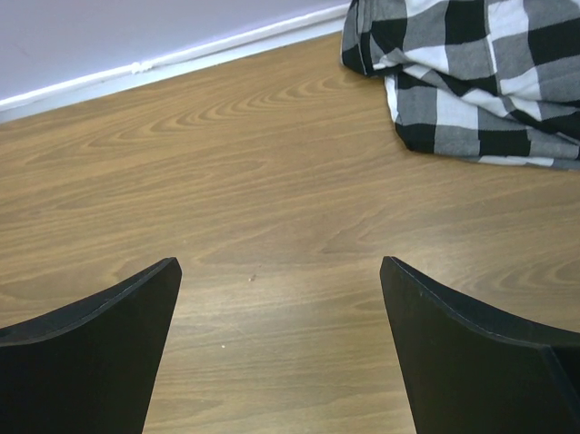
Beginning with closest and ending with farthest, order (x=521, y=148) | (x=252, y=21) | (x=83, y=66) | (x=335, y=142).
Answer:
1. (x=521, y=148)
2. (x=335, y=142)
3. (x=252, y=21)
4. (x=83, y=66)

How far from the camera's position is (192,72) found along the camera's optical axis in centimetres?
44.2

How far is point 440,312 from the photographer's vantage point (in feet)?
0.295

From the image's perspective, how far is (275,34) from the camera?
0.428 metres

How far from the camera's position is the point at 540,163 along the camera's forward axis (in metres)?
0.318

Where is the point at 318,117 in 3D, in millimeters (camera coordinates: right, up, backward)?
(31, 109, -390)

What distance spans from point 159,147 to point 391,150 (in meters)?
0.270

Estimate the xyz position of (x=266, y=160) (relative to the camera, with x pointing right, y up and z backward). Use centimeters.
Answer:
(-2.6, 6.3, -39.5)

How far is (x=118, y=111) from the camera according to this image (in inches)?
17.97

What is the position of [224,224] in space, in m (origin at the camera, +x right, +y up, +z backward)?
(-0.072, -0.008, -0.391)

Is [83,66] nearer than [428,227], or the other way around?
[428,227]

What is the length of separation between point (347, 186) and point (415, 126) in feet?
0.284

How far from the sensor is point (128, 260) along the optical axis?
1.347 ft

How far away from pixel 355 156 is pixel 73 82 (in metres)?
0.405

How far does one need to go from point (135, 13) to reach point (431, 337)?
17.76 inches

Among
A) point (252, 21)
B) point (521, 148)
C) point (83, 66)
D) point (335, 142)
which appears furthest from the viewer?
point (83, 66)

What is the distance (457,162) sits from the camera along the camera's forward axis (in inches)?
13.63

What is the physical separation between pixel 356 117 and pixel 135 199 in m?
0.272

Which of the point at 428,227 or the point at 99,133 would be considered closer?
the point at 428,227

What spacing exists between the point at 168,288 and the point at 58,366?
0.063 metres

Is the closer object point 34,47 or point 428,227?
point 428,227

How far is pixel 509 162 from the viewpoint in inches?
12.88

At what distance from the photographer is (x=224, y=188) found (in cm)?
40.0
